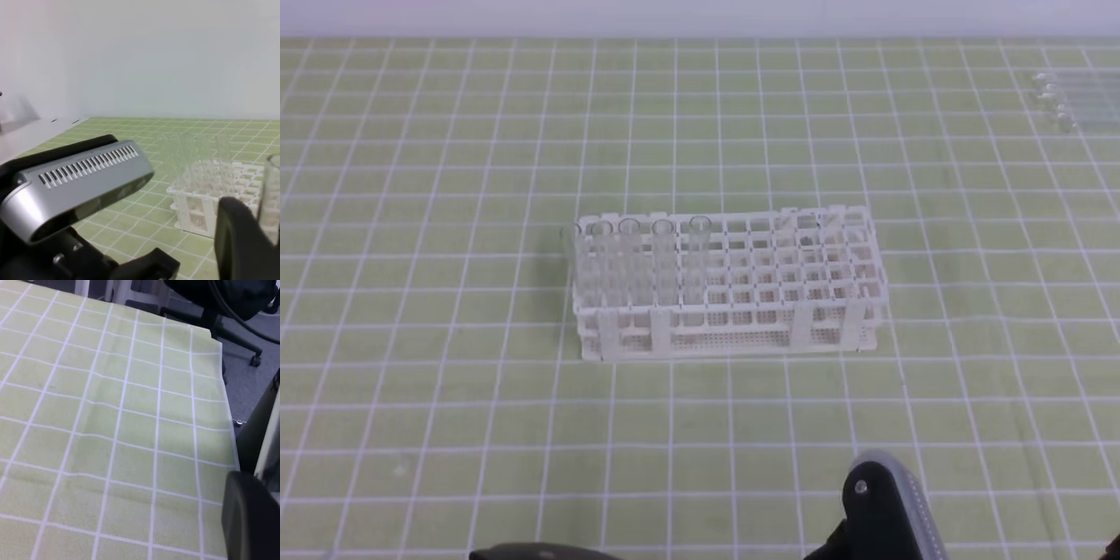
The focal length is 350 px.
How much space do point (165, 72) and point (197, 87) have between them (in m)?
0.103

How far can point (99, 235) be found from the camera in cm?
56.1

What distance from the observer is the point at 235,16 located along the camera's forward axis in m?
0.816

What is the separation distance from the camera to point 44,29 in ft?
4.073

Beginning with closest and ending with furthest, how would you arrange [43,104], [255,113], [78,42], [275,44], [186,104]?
[275,44] → [255,113] → [186,104] → [78,42] → [43,104]

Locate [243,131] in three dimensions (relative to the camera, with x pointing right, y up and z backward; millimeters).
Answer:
(235, 18, -825)

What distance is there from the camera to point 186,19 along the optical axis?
0.892m

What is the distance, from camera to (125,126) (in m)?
1.075

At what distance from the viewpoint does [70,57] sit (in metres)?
1.218

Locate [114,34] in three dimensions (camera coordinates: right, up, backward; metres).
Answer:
(-0.075, 0.309, -1.054)

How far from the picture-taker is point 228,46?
855mm

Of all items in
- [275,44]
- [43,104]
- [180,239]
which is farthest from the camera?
[43,104]

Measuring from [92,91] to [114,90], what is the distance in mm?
104

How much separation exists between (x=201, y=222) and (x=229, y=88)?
1.610ft

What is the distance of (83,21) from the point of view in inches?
43.74

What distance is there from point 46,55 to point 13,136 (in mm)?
331

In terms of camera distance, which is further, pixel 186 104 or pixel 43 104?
pixel 43 104

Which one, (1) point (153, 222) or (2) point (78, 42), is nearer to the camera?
(1) point (153, 222)

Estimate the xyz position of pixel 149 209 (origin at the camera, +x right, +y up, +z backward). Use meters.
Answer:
(0.016, -0.118, -0.599)

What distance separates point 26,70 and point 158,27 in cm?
68.8

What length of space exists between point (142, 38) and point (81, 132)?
347 mm

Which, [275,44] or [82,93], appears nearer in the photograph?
[275,44]

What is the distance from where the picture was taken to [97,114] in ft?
4.109
